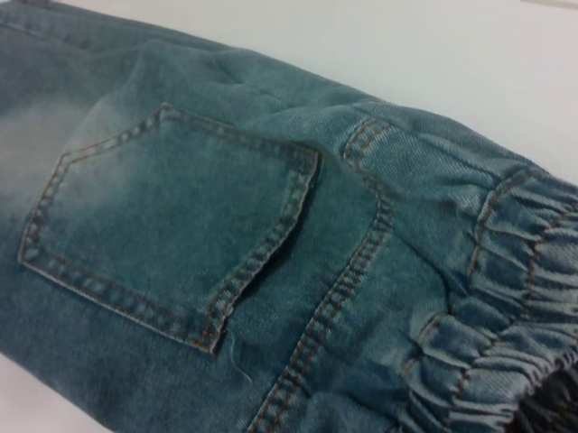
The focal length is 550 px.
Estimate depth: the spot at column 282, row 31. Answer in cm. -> 35.8 cm
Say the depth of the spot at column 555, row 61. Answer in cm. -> 28.9 cm
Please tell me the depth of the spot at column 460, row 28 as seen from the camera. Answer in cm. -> 31.8 cm
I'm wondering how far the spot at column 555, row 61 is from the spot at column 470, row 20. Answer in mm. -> 56 mm
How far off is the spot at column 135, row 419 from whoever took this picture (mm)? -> 245 mm
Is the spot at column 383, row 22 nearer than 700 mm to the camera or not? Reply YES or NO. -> YES
